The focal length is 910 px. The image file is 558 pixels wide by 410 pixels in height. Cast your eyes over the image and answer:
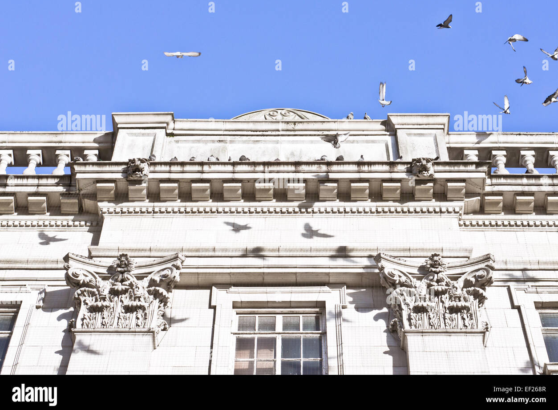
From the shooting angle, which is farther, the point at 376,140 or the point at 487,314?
the point at 376,140

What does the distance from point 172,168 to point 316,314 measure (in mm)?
4853

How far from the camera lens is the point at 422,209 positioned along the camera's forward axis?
20625 mm

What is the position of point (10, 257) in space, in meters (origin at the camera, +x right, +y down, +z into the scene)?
(-5.83, 1.15, 19.86)

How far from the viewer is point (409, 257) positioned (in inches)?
767

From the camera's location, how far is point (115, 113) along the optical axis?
74.5ft

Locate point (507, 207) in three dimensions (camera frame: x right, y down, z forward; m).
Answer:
(5.29, 0.05, 21.11)

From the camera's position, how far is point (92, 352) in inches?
683

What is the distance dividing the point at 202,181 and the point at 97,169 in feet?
7.96

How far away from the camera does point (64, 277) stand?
19.2 m

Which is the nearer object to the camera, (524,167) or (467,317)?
(467,317)

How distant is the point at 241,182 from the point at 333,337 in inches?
180

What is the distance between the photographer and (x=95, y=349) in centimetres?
1740

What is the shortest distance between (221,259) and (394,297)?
3768mm

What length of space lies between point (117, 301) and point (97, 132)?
244 inches

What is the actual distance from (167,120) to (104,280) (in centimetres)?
539

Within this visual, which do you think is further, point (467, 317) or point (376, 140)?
point (376, 140)

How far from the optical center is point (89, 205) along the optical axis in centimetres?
2102

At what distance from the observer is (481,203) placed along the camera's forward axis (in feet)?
68.9

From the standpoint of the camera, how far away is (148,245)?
65.6 feet

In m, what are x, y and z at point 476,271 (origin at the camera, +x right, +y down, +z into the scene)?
(4.03, 1.36, 18.66)
